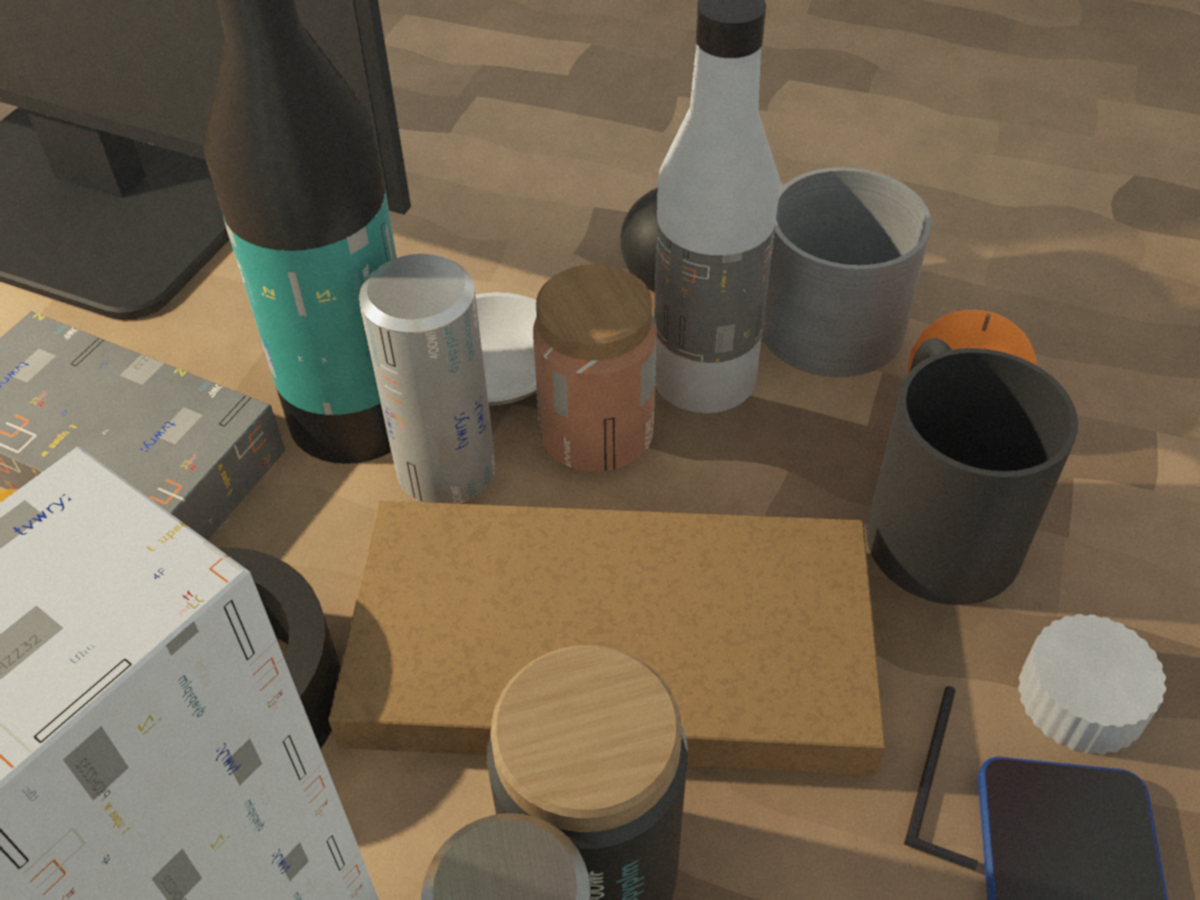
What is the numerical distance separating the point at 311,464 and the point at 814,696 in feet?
0.98

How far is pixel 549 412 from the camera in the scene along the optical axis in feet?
2.10

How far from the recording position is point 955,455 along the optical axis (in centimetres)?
63.8

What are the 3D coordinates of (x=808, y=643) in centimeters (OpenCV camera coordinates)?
(9.5, 8.8, 56.3)

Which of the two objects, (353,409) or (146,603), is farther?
(353,409)

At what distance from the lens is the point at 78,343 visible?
0.68m

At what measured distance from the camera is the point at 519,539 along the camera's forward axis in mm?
603

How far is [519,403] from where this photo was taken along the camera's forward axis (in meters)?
0.70

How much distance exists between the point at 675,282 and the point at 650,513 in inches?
4.70

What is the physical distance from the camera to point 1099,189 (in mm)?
820

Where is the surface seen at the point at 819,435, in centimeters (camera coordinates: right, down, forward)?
(12.1, -0.8, 68.2)

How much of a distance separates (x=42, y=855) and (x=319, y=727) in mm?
314

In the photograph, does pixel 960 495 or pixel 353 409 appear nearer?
pixel 960 495

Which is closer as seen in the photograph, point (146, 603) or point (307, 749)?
point (146, 603)

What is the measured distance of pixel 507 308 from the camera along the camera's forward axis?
0.73m

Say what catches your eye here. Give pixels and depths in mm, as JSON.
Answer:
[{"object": "box", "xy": [130, 421], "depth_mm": 643}, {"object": "jar", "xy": [595, 367], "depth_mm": 602}]

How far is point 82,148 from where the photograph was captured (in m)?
0.79

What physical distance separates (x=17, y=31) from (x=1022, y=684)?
65.8cm
